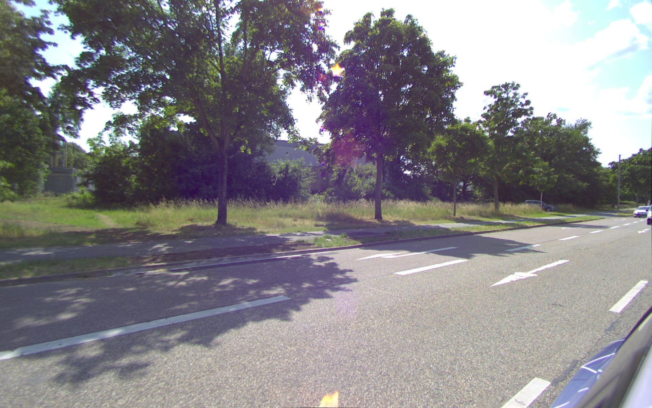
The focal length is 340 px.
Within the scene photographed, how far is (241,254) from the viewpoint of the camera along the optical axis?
8900 millimetres

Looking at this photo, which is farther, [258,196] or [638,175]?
[638,175]

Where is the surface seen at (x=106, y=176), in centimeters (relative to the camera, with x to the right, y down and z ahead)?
(-1743, -180, 2738)

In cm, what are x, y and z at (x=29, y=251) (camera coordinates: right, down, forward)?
(-720, 121, 830)

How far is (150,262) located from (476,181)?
50.4m

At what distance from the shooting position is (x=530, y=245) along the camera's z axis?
489 inches

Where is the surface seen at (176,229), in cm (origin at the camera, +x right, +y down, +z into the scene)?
(-581, 112, 1348)

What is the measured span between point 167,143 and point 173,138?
0.57 metres

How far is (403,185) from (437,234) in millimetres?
27999

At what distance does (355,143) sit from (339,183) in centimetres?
1953

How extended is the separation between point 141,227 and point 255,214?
6179mm

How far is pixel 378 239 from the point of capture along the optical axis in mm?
12290

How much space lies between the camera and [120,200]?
29.0m

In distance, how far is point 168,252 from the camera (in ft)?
29.4

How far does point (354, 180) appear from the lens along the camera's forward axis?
38293mm

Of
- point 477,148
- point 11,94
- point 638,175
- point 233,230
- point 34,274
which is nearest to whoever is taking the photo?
point 34,274

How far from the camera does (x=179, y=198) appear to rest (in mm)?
27551

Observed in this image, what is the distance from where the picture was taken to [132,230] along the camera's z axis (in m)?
13.0

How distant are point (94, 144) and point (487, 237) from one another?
102 ft

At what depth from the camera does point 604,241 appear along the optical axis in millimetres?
14086

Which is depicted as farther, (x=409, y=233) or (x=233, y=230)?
(x=409, y=233)

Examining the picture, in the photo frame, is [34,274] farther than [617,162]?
No

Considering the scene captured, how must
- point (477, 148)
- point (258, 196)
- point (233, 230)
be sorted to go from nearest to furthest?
point (233, 230) → point (477, 148) → point (258, 196)
